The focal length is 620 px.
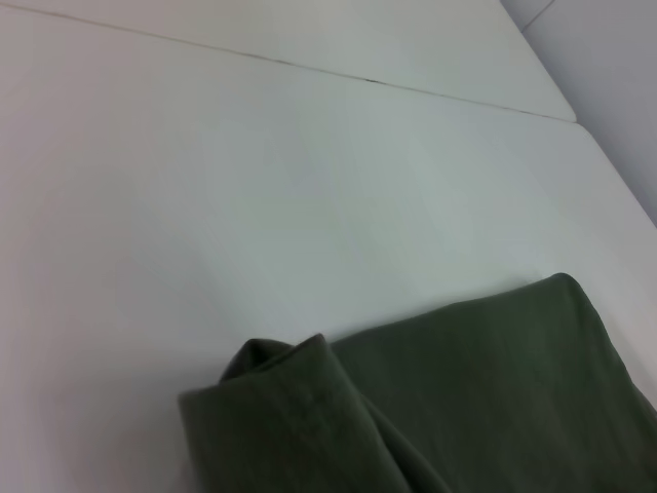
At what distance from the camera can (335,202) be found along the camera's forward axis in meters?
0.447

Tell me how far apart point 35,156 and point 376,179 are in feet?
0.852

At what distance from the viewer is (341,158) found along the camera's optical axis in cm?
48.3

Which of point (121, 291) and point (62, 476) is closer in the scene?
point (62, 476)

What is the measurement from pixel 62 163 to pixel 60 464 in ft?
0.502

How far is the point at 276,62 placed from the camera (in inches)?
19.88

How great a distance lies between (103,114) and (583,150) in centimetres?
69.0

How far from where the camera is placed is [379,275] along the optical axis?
0.431m

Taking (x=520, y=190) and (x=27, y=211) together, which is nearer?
(x=27, y=211)

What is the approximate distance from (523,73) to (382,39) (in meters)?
0.315

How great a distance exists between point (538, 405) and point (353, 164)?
0.721 ft

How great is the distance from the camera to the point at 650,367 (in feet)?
2.009

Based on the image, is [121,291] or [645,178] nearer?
[121,291]

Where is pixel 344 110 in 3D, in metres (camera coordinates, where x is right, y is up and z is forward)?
(0.019, 0.118, 0.525)

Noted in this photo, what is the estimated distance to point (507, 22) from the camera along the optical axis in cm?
96.7

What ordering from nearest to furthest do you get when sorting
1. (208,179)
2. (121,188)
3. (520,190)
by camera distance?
(121,188) → (208,179) → (520,190)

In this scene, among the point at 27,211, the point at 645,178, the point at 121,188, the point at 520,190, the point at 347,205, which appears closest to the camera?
the point at 27,211

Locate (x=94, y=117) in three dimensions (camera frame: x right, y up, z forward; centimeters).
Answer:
(-12.7, 7.5, 35.4)

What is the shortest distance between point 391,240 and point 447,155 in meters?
0.171

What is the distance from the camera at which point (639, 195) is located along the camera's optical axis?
2.986ft

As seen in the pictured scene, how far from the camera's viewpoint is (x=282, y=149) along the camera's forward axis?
0.443 m

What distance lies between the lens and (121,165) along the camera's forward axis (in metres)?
0.346

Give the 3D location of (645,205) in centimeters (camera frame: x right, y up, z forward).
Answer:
(46.3, 6.5, 90.6)
